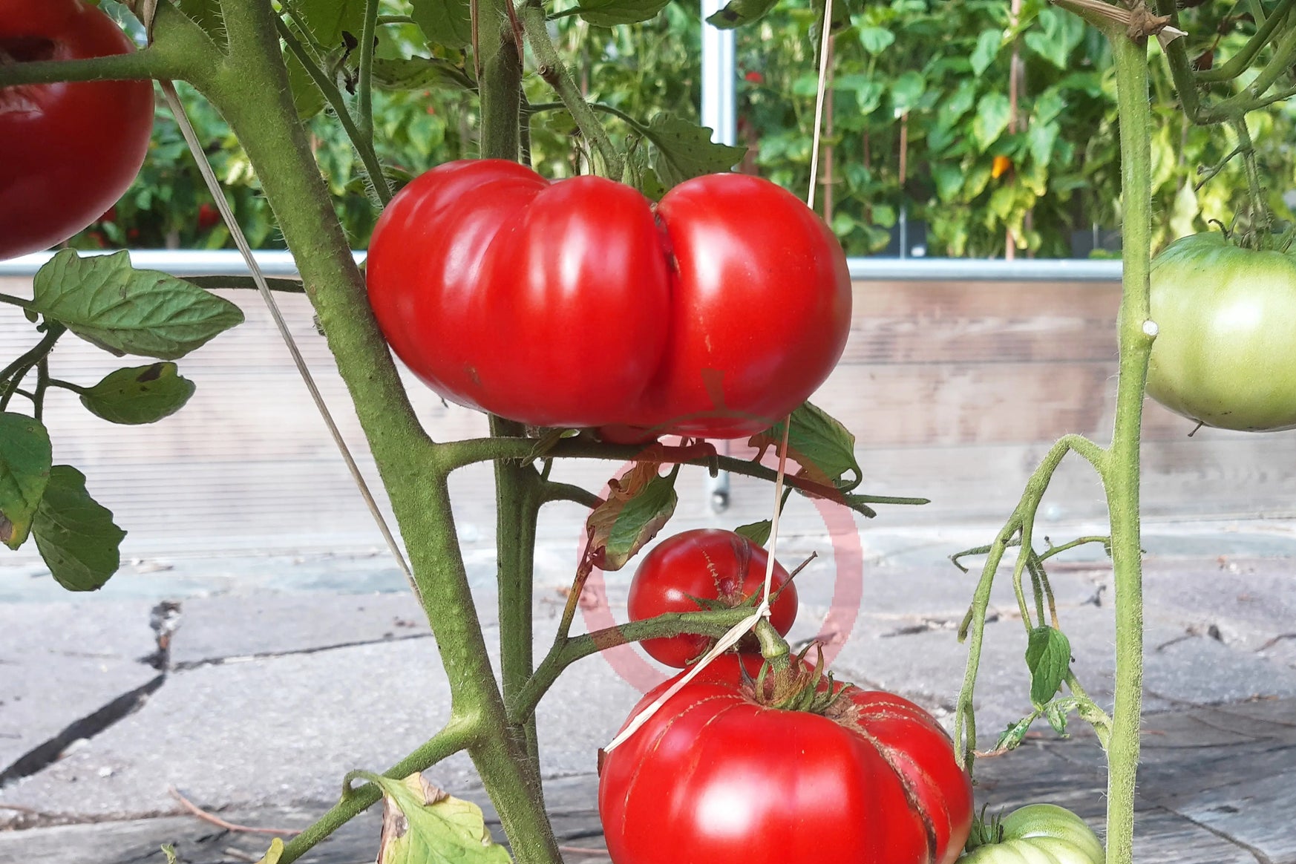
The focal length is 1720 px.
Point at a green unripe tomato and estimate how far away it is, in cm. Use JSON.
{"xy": [1264, 331], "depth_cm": 54.1}
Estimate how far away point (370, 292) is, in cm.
42.6
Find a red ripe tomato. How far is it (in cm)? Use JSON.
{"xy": [610, 299], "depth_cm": 39.7}
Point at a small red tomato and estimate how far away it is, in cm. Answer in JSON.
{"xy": [780, 811], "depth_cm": 44.6}
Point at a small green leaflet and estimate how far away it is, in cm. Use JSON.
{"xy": [129, 305], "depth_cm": 42.7}
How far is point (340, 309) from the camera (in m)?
0.43
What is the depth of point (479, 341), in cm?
40.3
